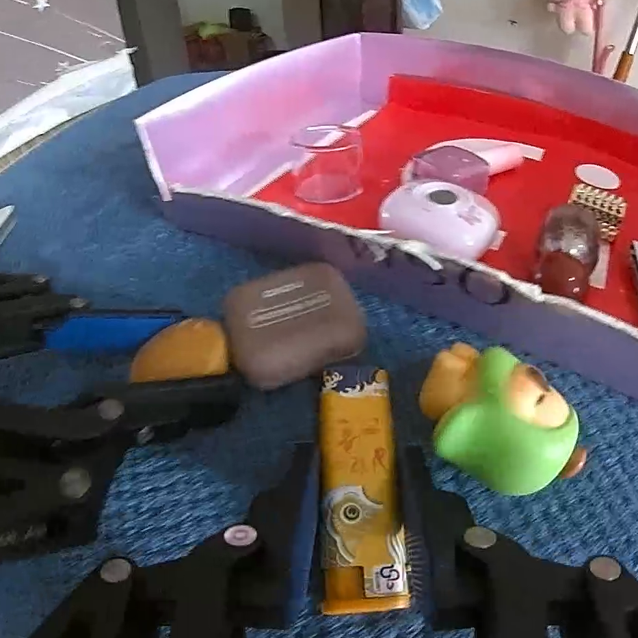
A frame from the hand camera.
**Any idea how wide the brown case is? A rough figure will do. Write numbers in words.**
forty-six millimetres

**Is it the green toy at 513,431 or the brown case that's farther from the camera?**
the brown case

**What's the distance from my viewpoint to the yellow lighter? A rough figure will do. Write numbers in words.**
one hundred six millimetres

